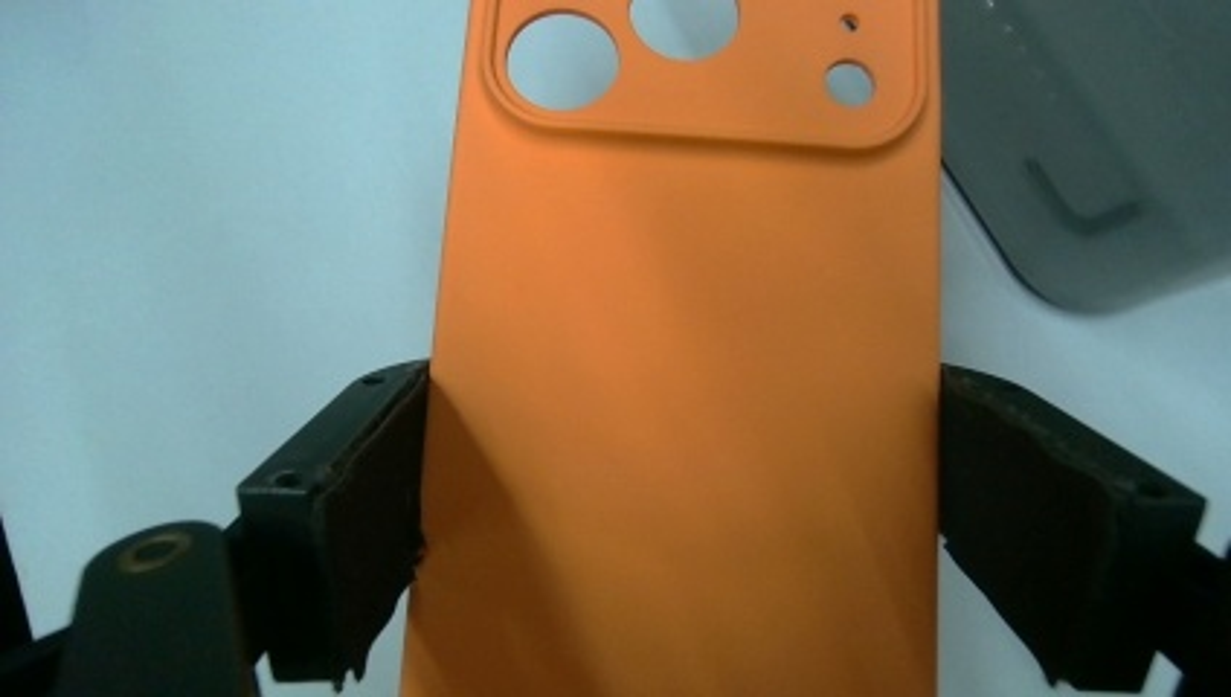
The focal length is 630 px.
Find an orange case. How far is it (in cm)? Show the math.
Location: (680, 466)
Edges: (436, 346), (936, 350)
Size in pixels = √((936 - 436)² + (350 - 346)²) = 500 px
Real size ≈ 6.4 cm
Distance from the camera = focal length × real size / size in pixels = 630 × 6.4 / 500 = 8.1 cm
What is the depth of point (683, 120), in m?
0.082
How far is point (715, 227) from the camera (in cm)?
8.1
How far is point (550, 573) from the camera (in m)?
0.078
